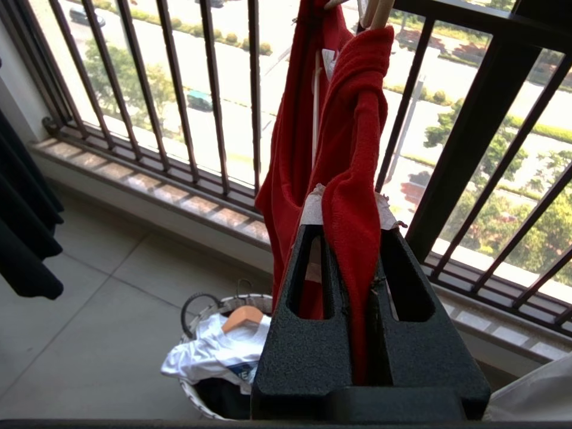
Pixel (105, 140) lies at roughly 152 cm from the camera.
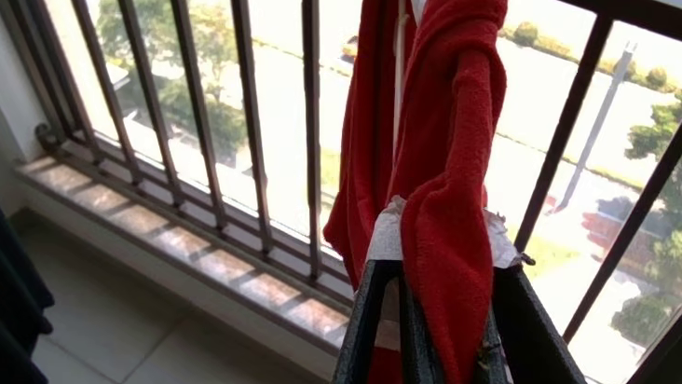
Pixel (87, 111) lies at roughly 149 cm from the camera.
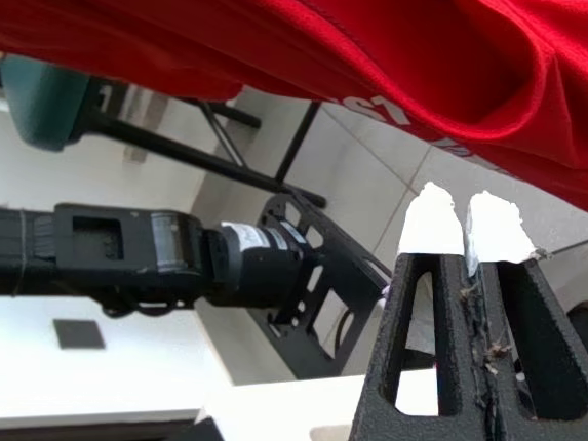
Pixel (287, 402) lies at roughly 39 cm from the camera.
